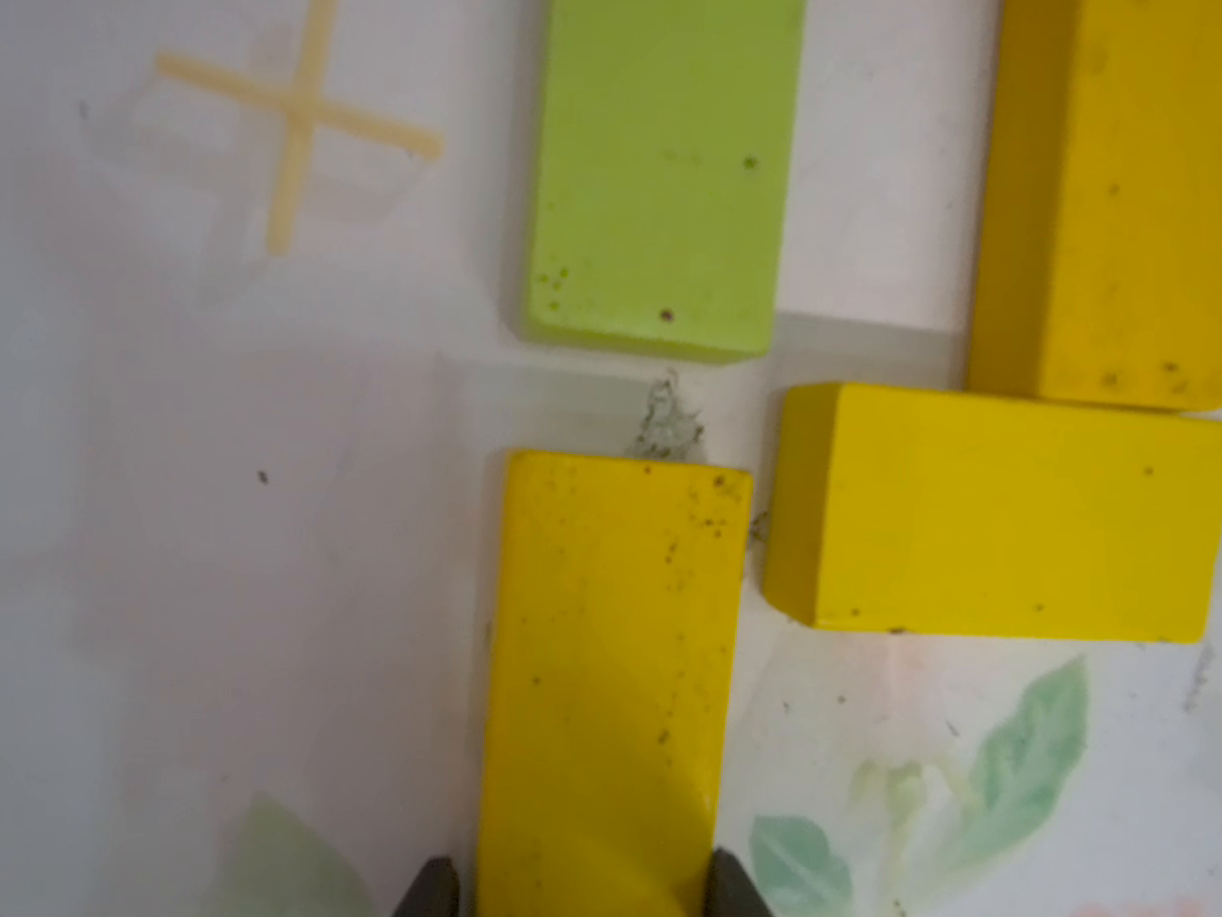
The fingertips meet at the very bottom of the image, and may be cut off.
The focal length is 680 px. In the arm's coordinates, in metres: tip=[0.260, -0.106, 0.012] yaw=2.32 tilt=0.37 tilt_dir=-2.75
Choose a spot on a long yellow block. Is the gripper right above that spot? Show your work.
Long yellow block: at (609, 725)
Going straight down, the gripper lands at: (588, 898)
Gap right in the image ≈ 0.002 m
Gap up in the image ≈ 0.027 m
Image right, in the arm's axes = (cos(yaw), sin(yaw)) = (cos(2.32), sin(2.32)) = (-0.681, 0.732)
Image up, in the arm's axes = (-sin(yaw), cos(yaw)) = (-0.732, -0.681)
Move = gap right × image right + gap up × image up = 0.002 × (-0.681, 0.732) + 0.027 × (-0.732, -0.681) = (-0.021, -0.017) m
Target = tip + move = (0.260, -0.106) + (-0.021, -0.017) = (0.239, -0.123) m
Length of the move = √((-0.021)² + (-0.017)²) = 0.027 m
Lined up (within 0.02 m)? 0.027 ≥ 0.02, so no
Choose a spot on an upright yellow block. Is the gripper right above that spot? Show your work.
Upright yellow block: at (1116, 162)
Going straight down, the gripper lands at: (588, 898)
Gap right in the image ≈ 0.069 m
Gap up in the image ≈ 0.093 m
Image right, in the arm's axes = (cos(yaw), sin(yaw)) = (cos(2.32), sin(2.32)) = (-0.681, 0.732)
Image up, in the arm's axes = (-sin(yaw), cos(yaw)) = (-0.732, -0.681)
Move = gap right × image right + gap up × image up = 0.069 × (-0.681, 0.732) + 0.093 × (-0.732, -0.681) = (-0.115, -0.013) m
Target = tip + move = (0.260, -0.106) + (-0.115, -0.013) = (0.145, -0.119) m
Length of the move = √((-0.115)² + (-0.013)²) = 0.116 m
Lined up (within 0.02 m)? 0.116 ≥ 0.02, so no
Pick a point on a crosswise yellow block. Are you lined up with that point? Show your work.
Crosswise yellow block: at (1002, 516)
Going straight down, the gripper lands at: (588, 898)
Gap right in the image ≈ 0.055 m
Gap up in the image ≈ 0.050 m
Image right, in the arm's axes = (cos(yaw), sin(yaw)) = (cos(2.32), sin(2.32)) = (-0.681, 0.732)
Image up, in the arm's axes = (-sin(yaw), cos(yaw)) = (-0.732, -0.681)
Move = gap right × image right + gap up × image up = 0.055 × (-0.681, 0.732) + 0.050 × (-0.732, -0.681) = (-0.074, 0.006) m
Target = tip + move = (0.260, -0.106) + (-0.074, 0.006) = (0.186, -0.100) m
Length of the move = √((-0.074)² + 0.006²) = 0.074 m
Lined up (within 0.02 m)? 0.074 ≥ 0.02, so no
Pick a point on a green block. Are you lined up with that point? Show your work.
Green block: at (662, 142)
Going straight down, the gripper lands at: (588, 898)
Gap right in the image ≈ 0.008 m
Gap up in the image ≈ 0.092 m
Image right, in the arm's axes = (cos(yaw), sin(yaw)) = (cos(2.32), sin(2.32)) = (-0.681, 0.732)
Image up, in the arm's axes = (-sin(yaw), cos(yaw)) = (-0.732, -0.681)
Move = gap right × image right + gap up × image up = 0.008 × (-0.681, 0.732) + 0.092 × (-0.732, -0.681) = (-0.073, -0.057) m
Target = tip + move = (0.260, -0.106) + (-0.073, -0.057) = (0.187, -0.163) m
Length of the move = √((-0.073)² + (-0.057)²) = 0.093 m
Lined up (within 0.02 m)? 0.093 ≥ 0.02, so no
